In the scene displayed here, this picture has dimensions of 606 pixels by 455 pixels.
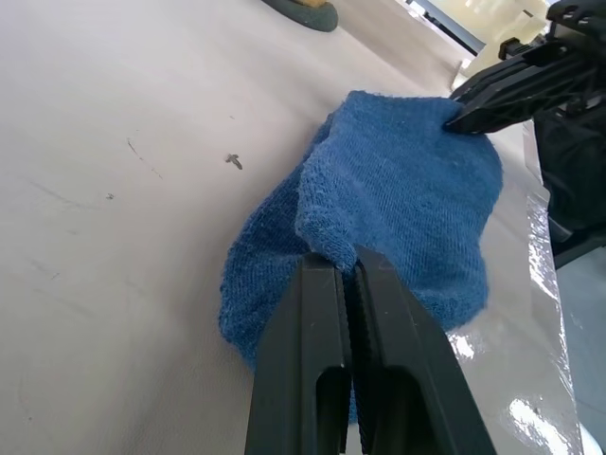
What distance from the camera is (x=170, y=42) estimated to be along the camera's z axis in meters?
0.190

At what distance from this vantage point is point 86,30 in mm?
164

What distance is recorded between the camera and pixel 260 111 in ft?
0.624

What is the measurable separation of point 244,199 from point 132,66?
0.082 meters

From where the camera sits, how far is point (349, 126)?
17.2 cm

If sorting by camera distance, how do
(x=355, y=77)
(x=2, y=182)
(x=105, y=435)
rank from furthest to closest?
(x=355, y=77), (x=2, y=182), (x=105, y=435)

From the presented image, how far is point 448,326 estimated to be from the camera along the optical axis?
0.409 ft

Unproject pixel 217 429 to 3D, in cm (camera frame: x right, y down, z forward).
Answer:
(-2.2, 5.0, 9.3)

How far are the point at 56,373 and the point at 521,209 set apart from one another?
1.003 feet

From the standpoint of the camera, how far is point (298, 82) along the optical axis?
229 mm

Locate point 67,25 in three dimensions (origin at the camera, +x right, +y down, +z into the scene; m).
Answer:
(-0.103, -0.090, 0.160)

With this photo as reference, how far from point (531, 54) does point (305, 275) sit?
0.676 ft

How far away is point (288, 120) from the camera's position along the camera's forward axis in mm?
197

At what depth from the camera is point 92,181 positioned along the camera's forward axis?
11.9 centimetres

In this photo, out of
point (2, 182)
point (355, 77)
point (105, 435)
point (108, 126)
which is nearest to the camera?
point (105, 435)

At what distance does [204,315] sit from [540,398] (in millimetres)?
154

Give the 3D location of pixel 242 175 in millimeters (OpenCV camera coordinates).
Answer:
(-25, -23, 154)

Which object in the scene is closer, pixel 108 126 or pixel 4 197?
pixel 4 197

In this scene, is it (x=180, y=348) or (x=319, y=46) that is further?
(x=319, y=46)

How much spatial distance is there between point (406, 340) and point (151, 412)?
65 millimetres

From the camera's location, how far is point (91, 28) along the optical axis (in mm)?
166

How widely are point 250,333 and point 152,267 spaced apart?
0.036m
